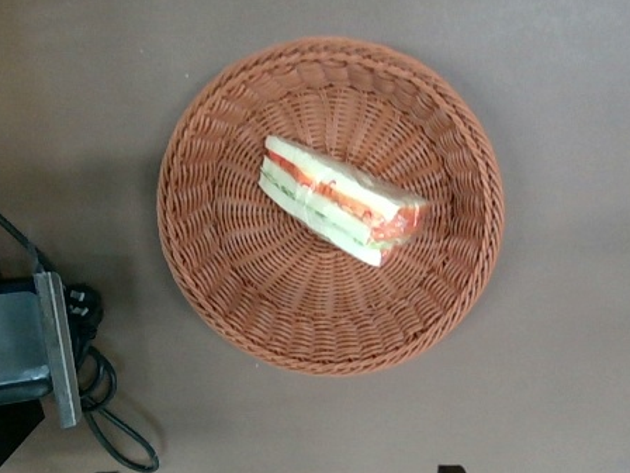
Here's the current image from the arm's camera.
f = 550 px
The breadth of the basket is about 292 millimeters.
